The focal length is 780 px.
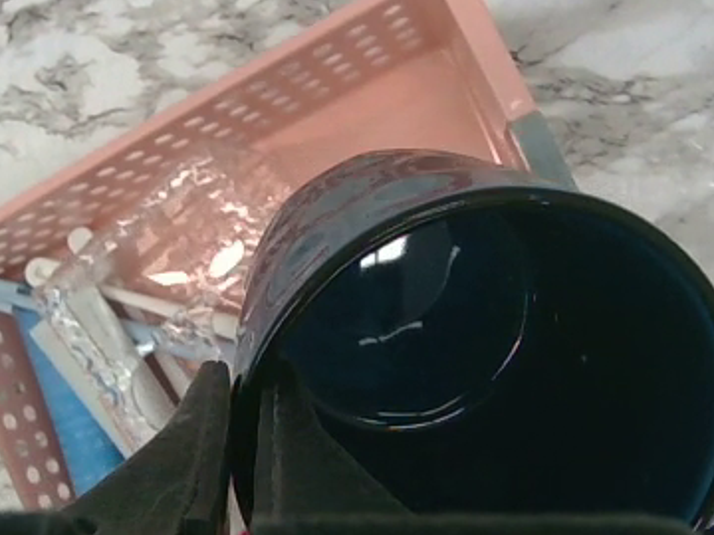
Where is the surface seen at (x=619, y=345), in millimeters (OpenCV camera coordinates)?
(55, 16, 168)

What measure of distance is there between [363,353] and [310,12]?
0.219 m

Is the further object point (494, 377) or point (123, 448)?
point (123, 448)

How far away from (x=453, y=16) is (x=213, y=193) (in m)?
0.151

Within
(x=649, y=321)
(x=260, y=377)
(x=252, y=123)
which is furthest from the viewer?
(x=252, y=123)

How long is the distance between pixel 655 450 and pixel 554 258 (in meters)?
0.052

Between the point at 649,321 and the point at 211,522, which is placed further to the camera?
the point at 649,321

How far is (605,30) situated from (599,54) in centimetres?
1.0

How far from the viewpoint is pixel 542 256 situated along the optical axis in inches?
7.74

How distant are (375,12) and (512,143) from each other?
0.069 metres

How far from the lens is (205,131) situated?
0.330 metres

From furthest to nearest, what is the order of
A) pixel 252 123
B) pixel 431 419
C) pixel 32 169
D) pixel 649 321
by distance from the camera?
1. pixel 32 169
2. pixel 252 123
3. pixel 431 419
4. pixel 649 321

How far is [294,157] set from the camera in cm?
37.2

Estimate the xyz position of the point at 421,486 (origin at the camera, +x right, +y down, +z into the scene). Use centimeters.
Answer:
(1.5, 5.2, 18.6)

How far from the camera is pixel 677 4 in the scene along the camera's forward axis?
1.121ft

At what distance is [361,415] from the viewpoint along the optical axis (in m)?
0.206

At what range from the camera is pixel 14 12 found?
0.403m

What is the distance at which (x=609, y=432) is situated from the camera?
168mm

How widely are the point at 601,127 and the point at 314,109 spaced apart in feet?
0.422

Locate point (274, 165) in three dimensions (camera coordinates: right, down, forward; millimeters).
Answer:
(-40, -49, 375)

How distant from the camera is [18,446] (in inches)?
14.71

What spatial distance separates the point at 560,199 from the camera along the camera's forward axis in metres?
0.124

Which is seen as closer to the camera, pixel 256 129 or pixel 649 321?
pixel 649 321
